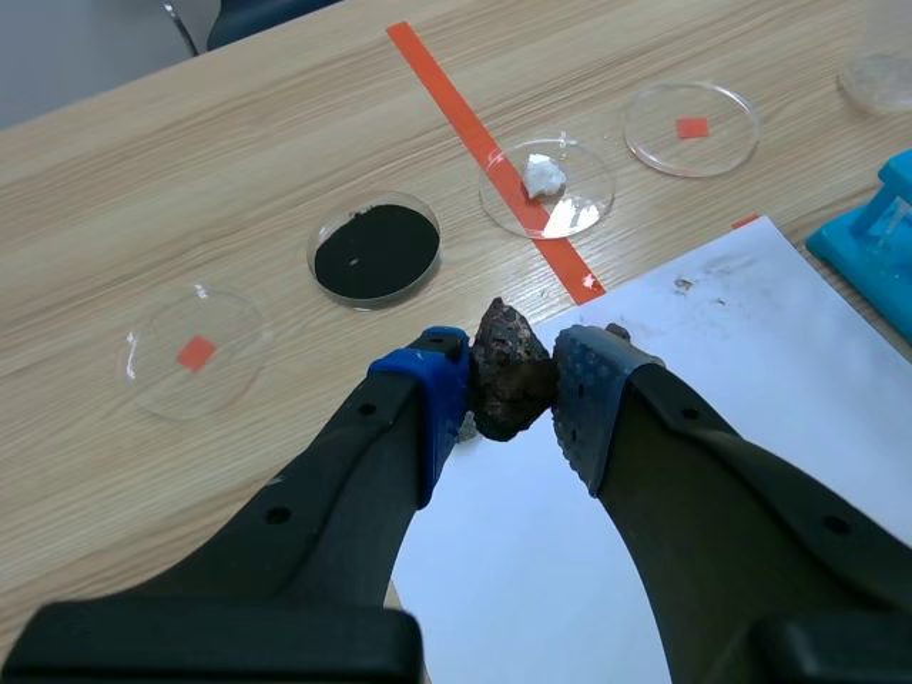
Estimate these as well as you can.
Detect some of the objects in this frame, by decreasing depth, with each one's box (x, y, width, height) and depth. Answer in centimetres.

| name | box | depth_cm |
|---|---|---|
| clear petri dish | [839, 48, 73, 65] | 39.8 |
| clear petri dish | [624, 83, 137, 95] | 39.6 |
| clear petri dish | [479, 134, 137, 105] | 37.6 |
| white cotton piece | [523, 154, 43, 44] | 37.1 |
| clear petri dish | [306, 191, 134, 120] | 36.9 |
| clear petri dish | [124, 284, 147, 135] | 34.9 |
| blue plastic object | [807, 150, 105, 192] | 32.3 |
| white paper sheet | [393, 219, 519, 465] | 27.3 |
| blue plastic object | [368, 326, 102, 181] | 12.0 |

